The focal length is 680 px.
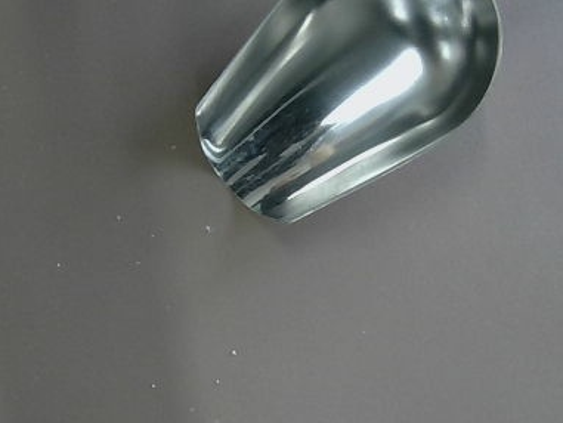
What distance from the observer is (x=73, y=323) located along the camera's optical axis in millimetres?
343

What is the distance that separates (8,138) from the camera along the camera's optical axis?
0.339 metres

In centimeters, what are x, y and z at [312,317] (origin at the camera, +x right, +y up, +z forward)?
(1.6, -5.3, 34.4)

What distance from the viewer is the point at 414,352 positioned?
34.4cm

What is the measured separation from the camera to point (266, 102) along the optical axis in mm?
318

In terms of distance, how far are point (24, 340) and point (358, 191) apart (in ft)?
0.594

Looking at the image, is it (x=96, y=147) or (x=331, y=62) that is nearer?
(x=331, y=62)

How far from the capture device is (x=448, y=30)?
1.008ft

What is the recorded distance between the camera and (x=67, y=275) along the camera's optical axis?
0.342 meters

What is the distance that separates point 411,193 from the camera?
1.121 ft

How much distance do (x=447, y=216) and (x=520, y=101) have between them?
0.069 m

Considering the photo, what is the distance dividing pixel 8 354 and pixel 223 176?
13.8cm

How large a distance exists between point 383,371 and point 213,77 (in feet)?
0.558

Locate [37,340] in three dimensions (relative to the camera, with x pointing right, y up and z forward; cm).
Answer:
(-12.0, -6.4, 34.4)

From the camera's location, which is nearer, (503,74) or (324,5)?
(324,5)

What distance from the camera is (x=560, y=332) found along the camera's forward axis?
1.129ft

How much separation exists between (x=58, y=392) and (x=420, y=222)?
7.84 inches

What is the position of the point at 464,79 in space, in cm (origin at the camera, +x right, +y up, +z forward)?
(8.4, 6.1, 30.9)

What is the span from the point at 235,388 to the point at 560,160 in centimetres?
20.0

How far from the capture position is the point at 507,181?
13.43 inches
